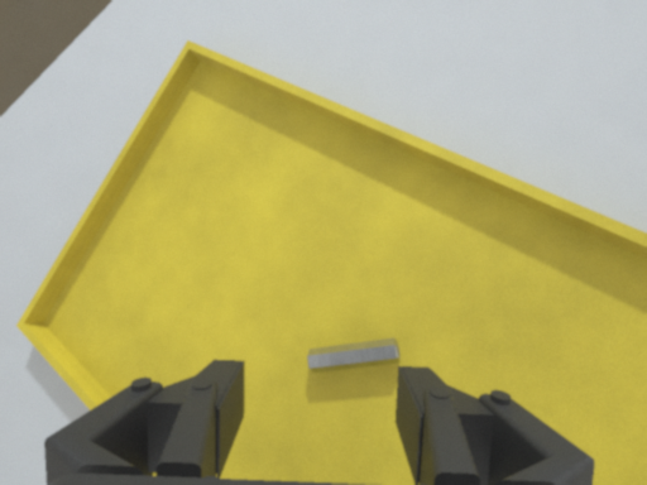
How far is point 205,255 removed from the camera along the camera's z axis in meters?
0.175

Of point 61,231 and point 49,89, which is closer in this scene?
point 61,231

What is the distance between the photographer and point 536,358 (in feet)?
0.411

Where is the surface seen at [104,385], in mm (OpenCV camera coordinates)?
(-111, 73, 179)

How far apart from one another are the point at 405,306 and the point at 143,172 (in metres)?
0.158

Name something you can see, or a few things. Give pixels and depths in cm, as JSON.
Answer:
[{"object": "tray", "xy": [341, 257], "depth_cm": 15.4}]

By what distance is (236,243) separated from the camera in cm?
17.1

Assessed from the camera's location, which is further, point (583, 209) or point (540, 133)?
point (540, 133)

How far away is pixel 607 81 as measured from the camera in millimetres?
137

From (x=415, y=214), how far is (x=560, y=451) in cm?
9.5

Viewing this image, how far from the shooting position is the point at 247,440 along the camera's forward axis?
152 mm

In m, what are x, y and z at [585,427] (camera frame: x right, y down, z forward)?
(0.087, 0.061, 0.117)

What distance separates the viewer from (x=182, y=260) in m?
0.179

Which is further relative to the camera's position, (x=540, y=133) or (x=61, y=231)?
(x=61, y=231)

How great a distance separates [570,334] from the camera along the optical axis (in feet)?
0.405

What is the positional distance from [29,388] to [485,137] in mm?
269

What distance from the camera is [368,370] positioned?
142mm

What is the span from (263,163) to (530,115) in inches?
4.66
